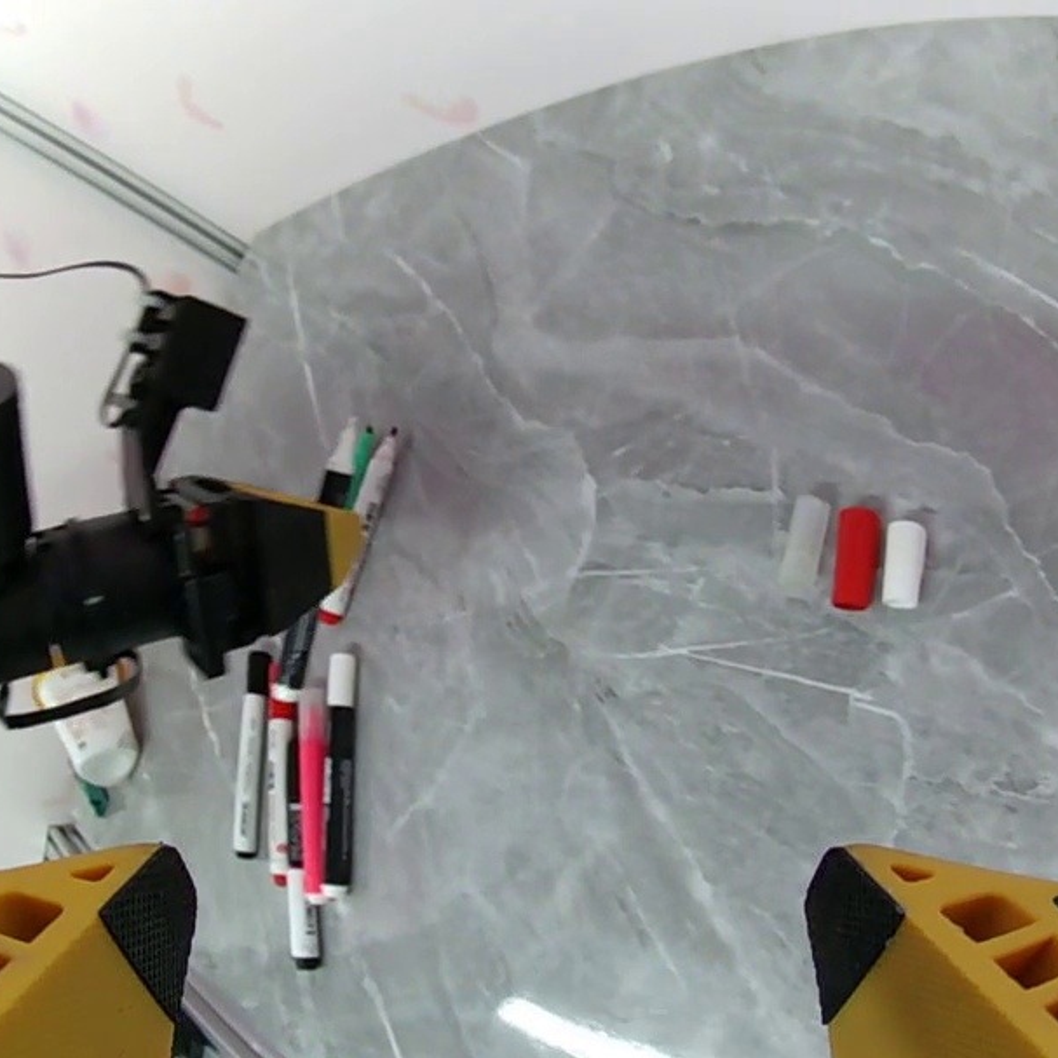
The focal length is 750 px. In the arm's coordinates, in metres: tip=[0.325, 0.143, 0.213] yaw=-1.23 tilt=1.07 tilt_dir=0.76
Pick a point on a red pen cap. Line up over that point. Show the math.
Red pen cap: pixel (858, 532)
Spot straight below the gripper: (831, 855)
Gap right in the picture ~ 0.031 m
Gap up in the picture ~ 0.120 m
Picture right, in the arm's axes = (cos(yaw), sin(yaw)) = (cos(-1.23), sin(-1.23)) = (0.334, -0.942)
Picture up, in the arm's axes = (-sin(yaw), cos(yaw)) = (0.942, 0.334)
Move = gap right * picture right + gap up * picture up = 0.031 * (0.334, -0.942) + 0.120 * (0.942, 0.334) = (0.123, 0.011) m
Target = tip + move = (0.325, 0.143) + (0.123, 0.011) = (0.448, 0.154) m
Distance to move = sqrt(0.123**2 + 0.011**2) = 0.123 m
Lined up before the move (within 0.02 m)? 0.123 >= 0.02, so no
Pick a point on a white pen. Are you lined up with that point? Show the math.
White pen: pixel (257, 671)
Spot straight below the gripper: (831, 855)
Gap right in the picture ~ -0.352 m
Gap up in the picture ~ 0.134 m
Picture right, in the arm's axes = (cos(yaw), sin(yaw)) = (cos(-1.23), sin(-1.23)) = (0.334, -0.942)
Picture up, in the arm's axes = (-sin(yaw), cos(yaw)) = (0.942, 0.334)
Move = gap right * picture right + gap up * picture up = -0.352 * (0.334, -0.942) + 0.134 * (0.942, 0.334) = (0.009, 0.376) m
Target = tip + move = (0.325, 0.143) + (0.009, 0.376) = (0.334, 0.519) m
Distance to move = sqrt(0.009**2 + 0.376**2) = 0.376 m
Lined up (within 0.02 m)? 0.376 >= 0.02, so no
